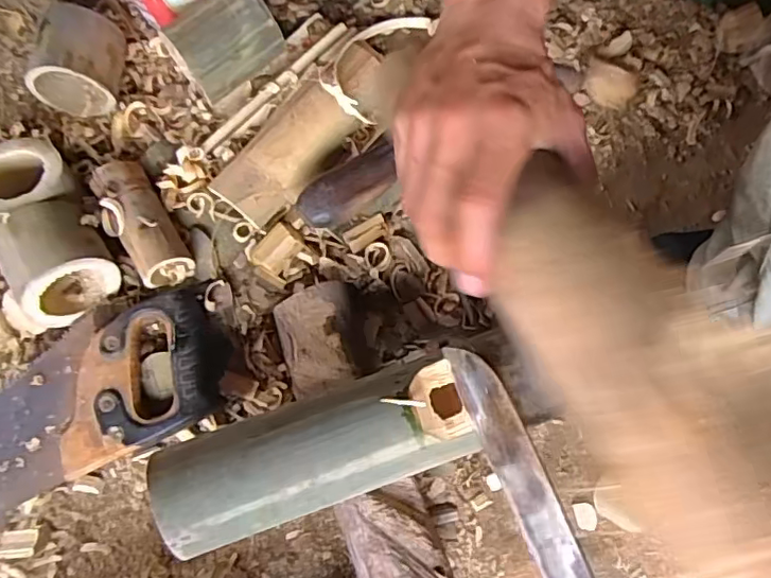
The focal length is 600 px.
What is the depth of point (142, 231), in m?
0.506
